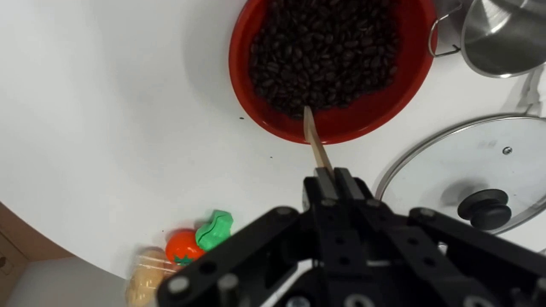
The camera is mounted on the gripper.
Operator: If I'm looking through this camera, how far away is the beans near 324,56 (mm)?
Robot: Maybe 283 millimetres.
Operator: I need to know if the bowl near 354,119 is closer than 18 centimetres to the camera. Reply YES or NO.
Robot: NO
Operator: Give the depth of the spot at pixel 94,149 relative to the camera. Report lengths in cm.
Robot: Approximately 38.1 centimetres.
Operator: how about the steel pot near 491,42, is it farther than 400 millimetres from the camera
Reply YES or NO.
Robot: NO
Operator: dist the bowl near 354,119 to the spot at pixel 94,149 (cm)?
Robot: I'd say 30.7 centimetres.
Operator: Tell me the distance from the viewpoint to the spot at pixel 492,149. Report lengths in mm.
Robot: Looks like 380 millimetres.
